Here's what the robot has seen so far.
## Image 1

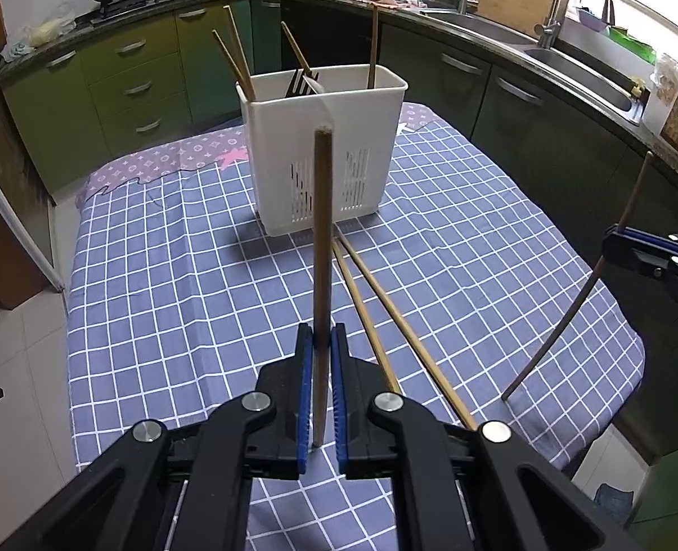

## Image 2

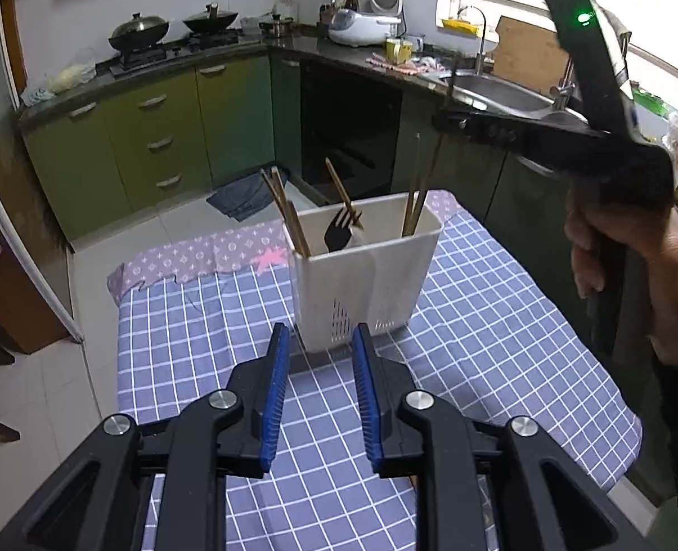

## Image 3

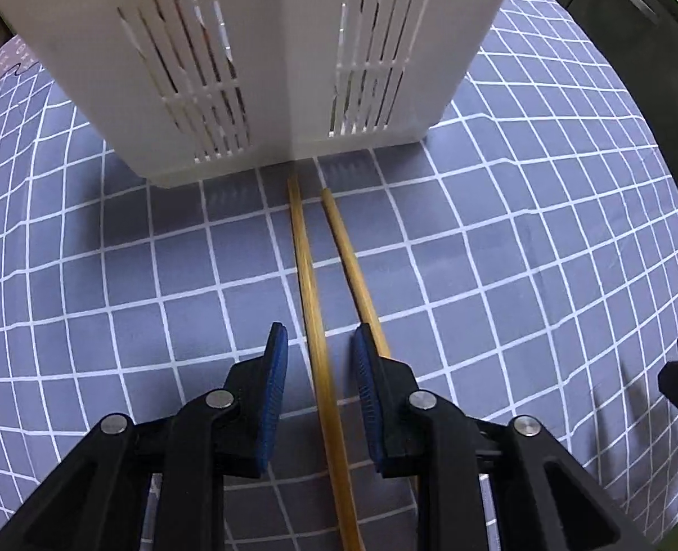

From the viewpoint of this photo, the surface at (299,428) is 12cm away.
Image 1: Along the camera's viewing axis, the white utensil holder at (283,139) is 27cm out.
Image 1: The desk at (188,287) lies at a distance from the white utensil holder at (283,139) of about 17cm.
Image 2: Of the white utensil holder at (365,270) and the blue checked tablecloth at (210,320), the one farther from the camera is the blue checked tablecloth.
